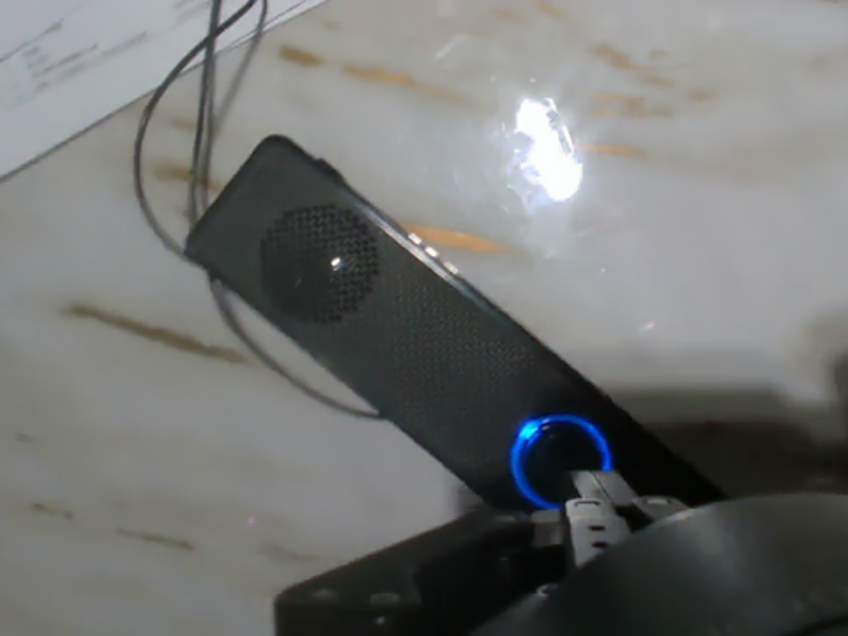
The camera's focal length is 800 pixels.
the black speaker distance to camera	0.285 m
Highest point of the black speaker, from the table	0.066 m
